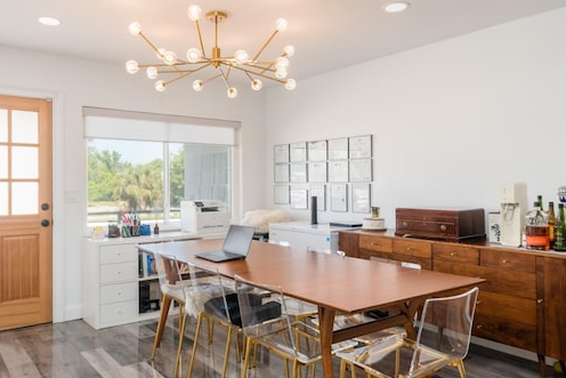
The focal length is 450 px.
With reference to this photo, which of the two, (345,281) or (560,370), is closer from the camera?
(345,281)

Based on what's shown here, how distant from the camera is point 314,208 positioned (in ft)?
15.5

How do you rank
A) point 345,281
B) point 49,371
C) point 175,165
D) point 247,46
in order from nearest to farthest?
point 345,281, point 49,371, point 247,46, point 175,165

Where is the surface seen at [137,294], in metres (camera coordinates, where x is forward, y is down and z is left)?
(4.09, 0.97, 1.35)

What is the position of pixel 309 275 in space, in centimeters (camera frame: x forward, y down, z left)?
(238, 46, -14)

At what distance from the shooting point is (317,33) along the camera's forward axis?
356 centimetres

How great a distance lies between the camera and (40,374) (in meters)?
2.92

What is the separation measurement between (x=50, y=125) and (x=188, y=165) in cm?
152

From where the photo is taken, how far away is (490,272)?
3034 mm

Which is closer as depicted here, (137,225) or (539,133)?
(539,133)

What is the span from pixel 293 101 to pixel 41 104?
104 inches

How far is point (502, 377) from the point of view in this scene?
2997 millimetres

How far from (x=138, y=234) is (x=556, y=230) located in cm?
343

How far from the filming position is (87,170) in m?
4.25

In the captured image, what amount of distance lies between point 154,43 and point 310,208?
91.9 inches

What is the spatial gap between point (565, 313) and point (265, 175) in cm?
352

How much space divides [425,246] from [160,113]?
294 centimetres

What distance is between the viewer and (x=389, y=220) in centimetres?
419

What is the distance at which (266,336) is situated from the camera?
233 cm

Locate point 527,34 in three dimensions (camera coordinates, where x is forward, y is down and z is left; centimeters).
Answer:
(330, -111, -175)

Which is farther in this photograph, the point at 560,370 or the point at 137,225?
the point at 137,225

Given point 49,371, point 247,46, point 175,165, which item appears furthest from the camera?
point 175,165

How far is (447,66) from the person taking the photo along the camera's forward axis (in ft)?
12.4
